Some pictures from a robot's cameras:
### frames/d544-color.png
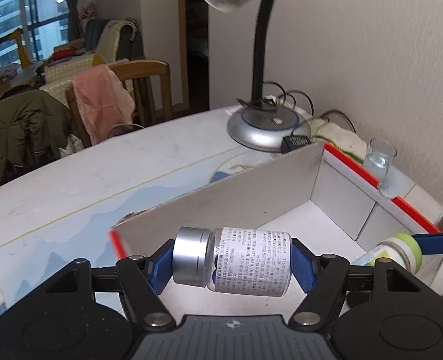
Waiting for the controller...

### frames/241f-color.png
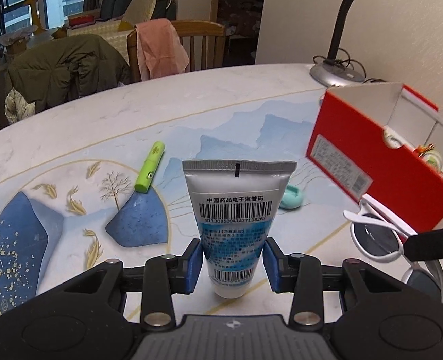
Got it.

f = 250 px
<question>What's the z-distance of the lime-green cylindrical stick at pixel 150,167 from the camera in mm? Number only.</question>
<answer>300</answer>
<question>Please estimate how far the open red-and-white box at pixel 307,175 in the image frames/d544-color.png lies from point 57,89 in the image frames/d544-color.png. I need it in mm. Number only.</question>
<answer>1717</answer>
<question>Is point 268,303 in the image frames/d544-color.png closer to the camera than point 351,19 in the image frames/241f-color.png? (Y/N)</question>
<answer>Y.</answer>
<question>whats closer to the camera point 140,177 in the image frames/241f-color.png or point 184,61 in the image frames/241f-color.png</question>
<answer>point 140,177 in the image frames/241f-color.png</answer>
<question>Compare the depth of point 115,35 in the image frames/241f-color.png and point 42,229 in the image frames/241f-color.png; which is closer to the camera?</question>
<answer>point 42,229 in the image frames/241f-color.png</answer>
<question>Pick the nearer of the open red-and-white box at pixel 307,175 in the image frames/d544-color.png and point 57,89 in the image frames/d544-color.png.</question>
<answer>open red-and-white box at pixel 307,175 in the image frames/d544-color.png</answer>
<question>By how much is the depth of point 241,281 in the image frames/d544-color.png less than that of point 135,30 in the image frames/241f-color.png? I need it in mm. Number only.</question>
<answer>722</answer>
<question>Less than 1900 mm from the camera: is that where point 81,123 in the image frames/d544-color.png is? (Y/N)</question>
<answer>Y.</answer>
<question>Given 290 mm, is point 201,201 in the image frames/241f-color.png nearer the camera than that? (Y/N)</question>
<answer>Y.</answer>
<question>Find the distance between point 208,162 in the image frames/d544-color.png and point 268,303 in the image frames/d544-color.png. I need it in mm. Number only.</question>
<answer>274</answer>
